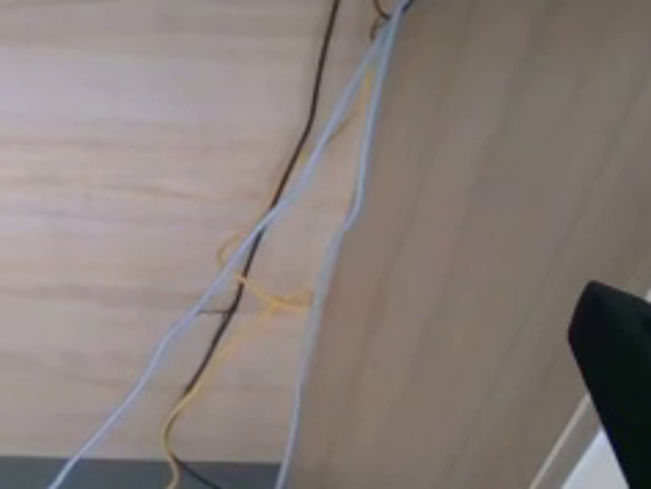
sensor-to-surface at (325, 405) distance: 40.1 inches
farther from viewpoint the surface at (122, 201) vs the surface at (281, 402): the surface at (281, 402)
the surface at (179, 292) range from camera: 40.1 inches
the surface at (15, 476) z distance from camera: 44.8 inches
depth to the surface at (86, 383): 43.0 inches
